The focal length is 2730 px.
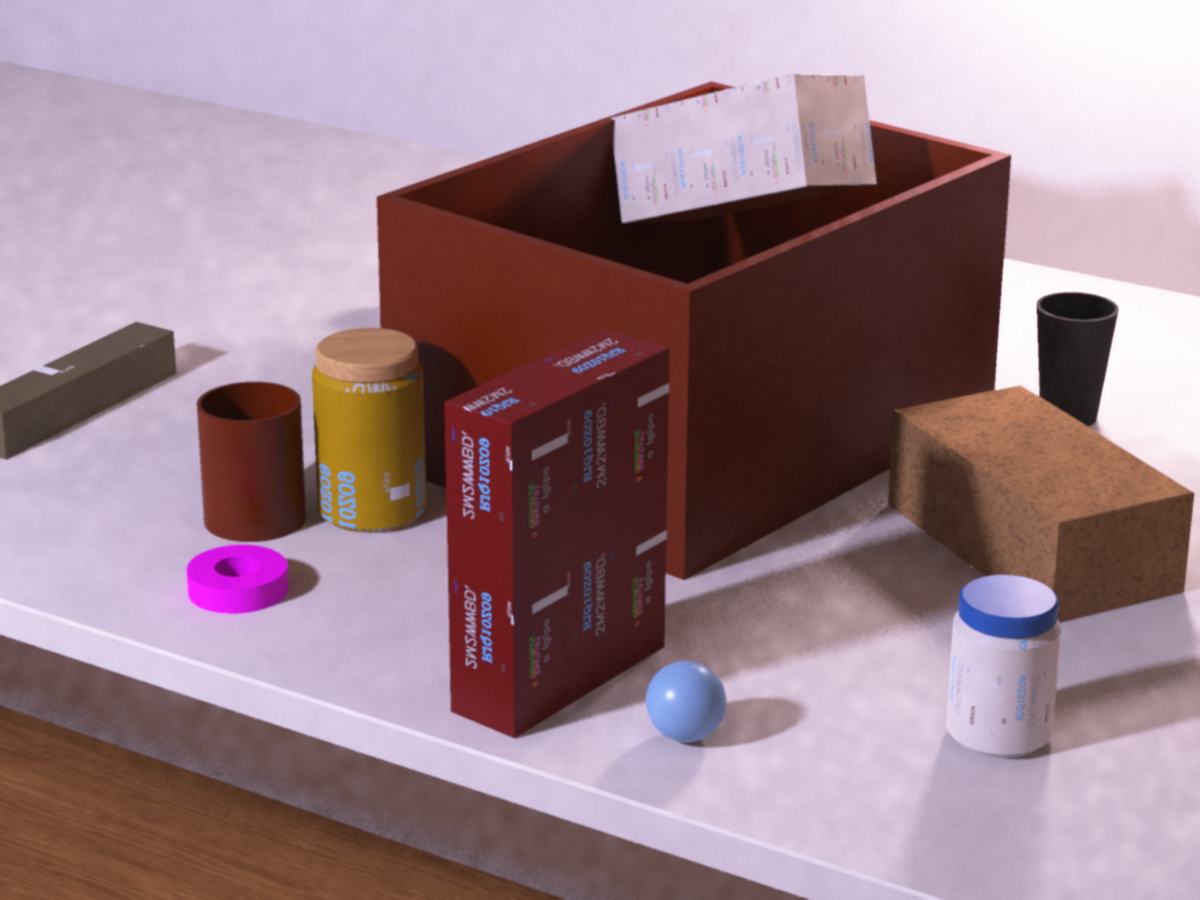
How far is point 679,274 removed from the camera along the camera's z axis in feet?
7.655

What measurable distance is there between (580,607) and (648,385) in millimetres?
150

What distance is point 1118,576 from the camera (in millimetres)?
1897

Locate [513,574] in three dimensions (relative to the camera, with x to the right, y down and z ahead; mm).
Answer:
(-54, 77, 1693)

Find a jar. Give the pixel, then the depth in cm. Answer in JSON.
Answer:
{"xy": [369, 430], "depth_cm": 197.3}

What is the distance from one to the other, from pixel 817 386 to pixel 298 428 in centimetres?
38.2

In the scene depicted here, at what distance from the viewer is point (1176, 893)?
158.4cm

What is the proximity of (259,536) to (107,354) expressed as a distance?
30.6cm

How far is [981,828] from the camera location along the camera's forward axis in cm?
164.7

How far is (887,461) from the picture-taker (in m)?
2.116

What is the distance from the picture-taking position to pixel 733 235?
233.4 cm

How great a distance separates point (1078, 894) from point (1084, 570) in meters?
0.350

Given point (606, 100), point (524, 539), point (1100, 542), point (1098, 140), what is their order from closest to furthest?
1. point (524, 539)
2. point (1100, 542)
3. point (1098, 140)
4. point (606, 100)

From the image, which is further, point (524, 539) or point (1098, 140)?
point (1098, 140)

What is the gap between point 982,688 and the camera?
1.701 metres

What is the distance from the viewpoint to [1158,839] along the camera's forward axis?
1.637m

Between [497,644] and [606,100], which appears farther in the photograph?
[606,100]

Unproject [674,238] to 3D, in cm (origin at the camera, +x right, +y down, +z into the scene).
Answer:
(6.3, -17.9, 231.4)
